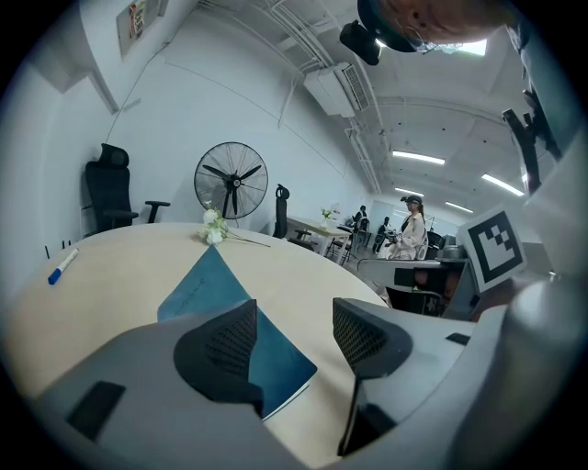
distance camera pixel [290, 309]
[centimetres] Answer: I'd estimate 28.4 cm.
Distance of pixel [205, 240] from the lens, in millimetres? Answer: The depth is 496 mm.
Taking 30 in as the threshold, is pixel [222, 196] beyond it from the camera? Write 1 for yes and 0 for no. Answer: 1
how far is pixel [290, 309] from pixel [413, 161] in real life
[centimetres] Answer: Best guess: 553.1 cm.
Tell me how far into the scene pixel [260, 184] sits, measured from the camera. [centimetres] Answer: Approximately 156.5 cm.
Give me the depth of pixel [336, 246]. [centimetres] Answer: Close to 362.8 cm.
